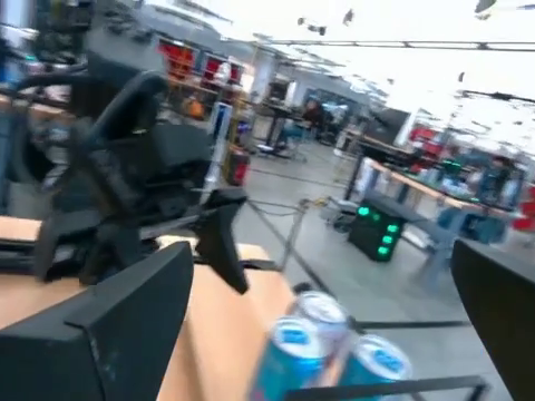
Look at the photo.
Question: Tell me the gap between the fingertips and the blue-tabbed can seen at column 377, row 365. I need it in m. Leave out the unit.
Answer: 0.23

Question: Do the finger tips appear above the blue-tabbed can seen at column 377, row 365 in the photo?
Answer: yes

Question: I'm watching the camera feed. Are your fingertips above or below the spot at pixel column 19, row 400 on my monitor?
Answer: above

